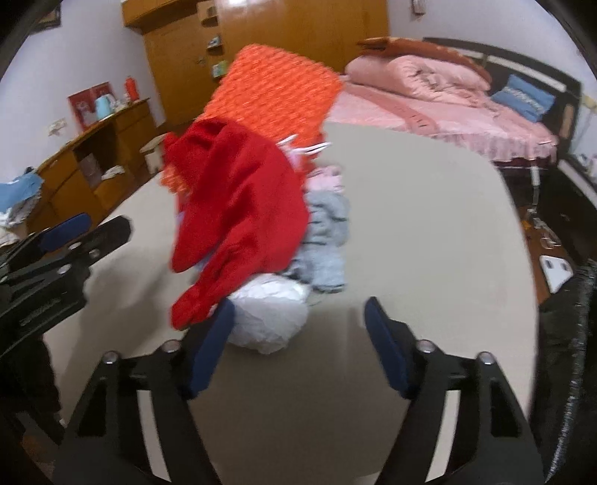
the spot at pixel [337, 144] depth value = 13 in
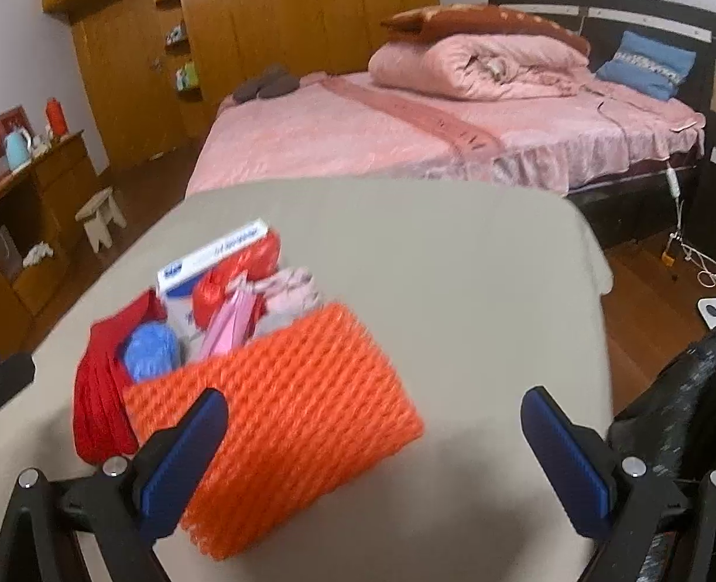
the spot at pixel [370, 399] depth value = 7 in
